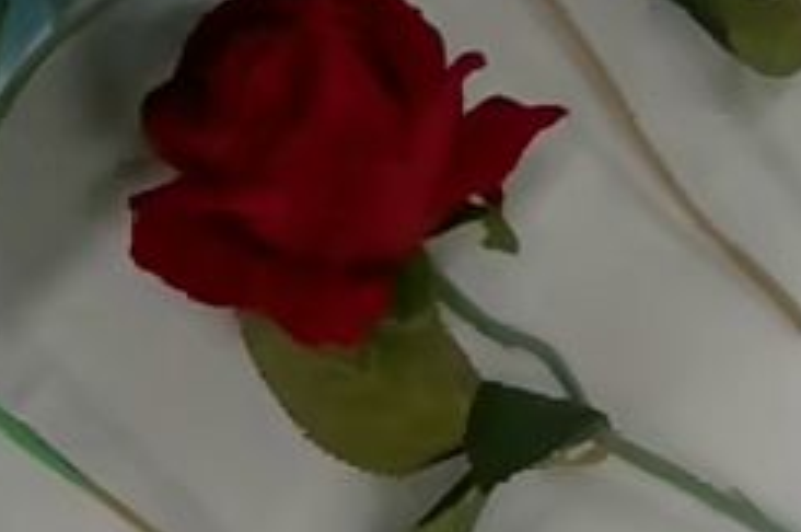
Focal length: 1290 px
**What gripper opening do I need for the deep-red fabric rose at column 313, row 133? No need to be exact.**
about 7 centimetres

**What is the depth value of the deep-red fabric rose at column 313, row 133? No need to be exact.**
about 26 centimetres

